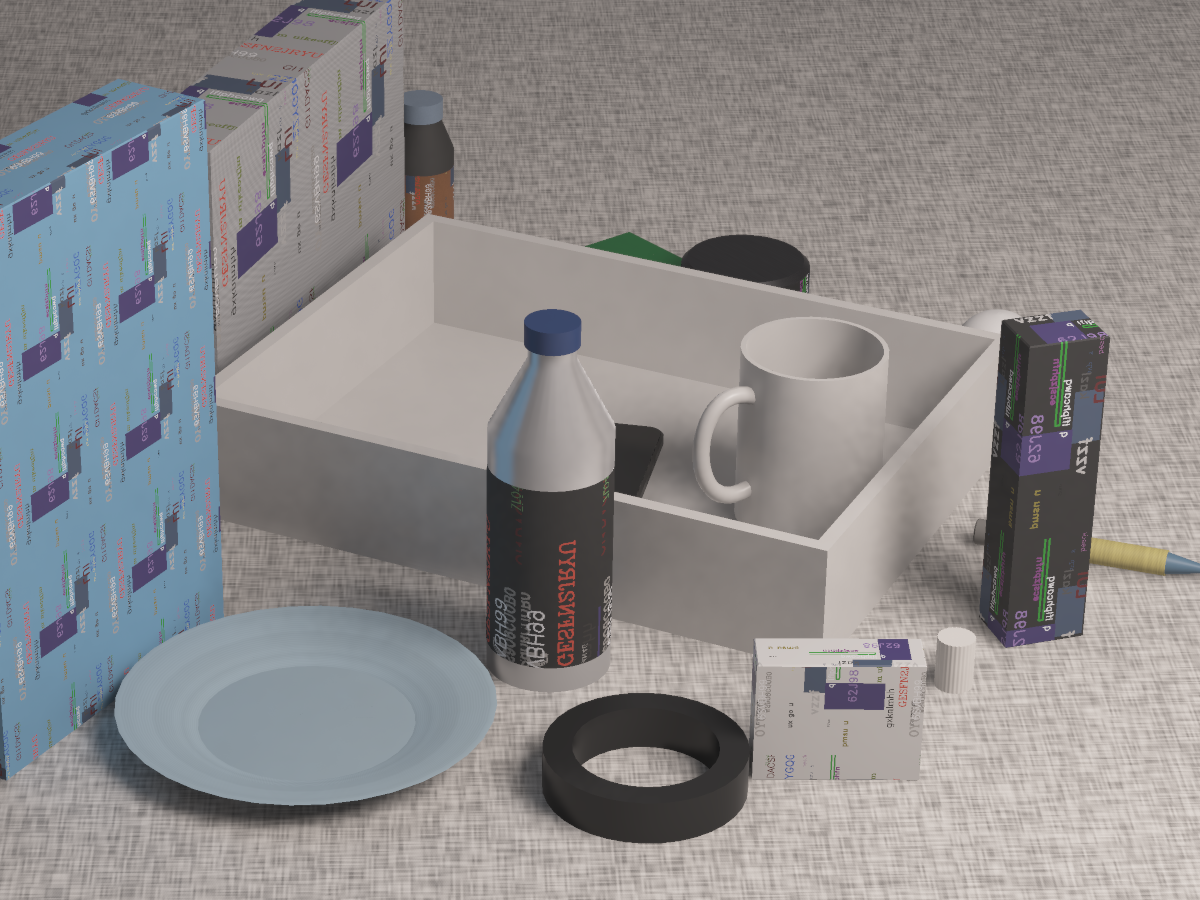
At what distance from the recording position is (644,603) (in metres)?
1.975

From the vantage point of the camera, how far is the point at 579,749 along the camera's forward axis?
1.846m

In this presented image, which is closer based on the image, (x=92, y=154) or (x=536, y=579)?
(x=92, y=154)

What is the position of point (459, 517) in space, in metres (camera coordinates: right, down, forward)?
(-0.079, 0.038, 2.007)

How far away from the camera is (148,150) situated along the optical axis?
180.3 centimetres

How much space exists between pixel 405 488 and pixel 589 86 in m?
0.759

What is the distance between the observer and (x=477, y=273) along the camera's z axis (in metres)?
2.290

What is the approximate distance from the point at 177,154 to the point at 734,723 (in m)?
0.411

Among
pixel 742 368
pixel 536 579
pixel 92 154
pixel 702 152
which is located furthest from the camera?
pixel 702 152

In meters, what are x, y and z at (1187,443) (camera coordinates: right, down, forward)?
(0.362, -0.004, 2.193)

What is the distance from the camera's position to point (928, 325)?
7.094 ft

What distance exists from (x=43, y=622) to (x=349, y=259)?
53.3cm

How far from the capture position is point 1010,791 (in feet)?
6.032

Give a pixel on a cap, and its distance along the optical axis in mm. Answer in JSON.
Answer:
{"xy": [955, 660], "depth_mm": 1914}

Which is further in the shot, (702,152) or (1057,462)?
(702,152)

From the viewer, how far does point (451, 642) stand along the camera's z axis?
1.930 metres

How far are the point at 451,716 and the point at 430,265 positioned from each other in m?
0.499

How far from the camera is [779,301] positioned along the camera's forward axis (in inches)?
86.65
